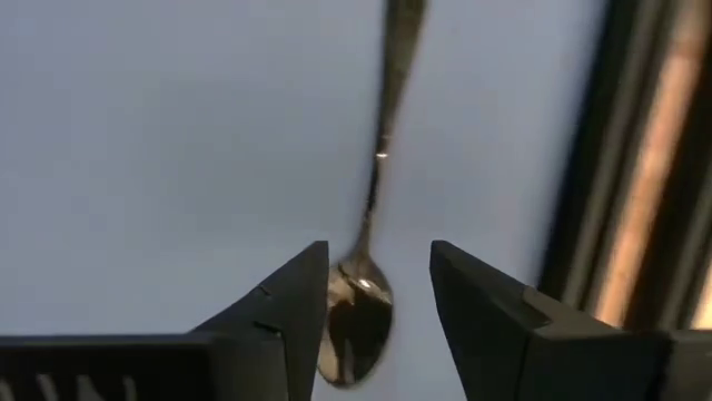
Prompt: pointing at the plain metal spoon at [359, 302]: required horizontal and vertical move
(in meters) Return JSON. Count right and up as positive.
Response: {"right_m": -0.008, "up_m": -0.049}

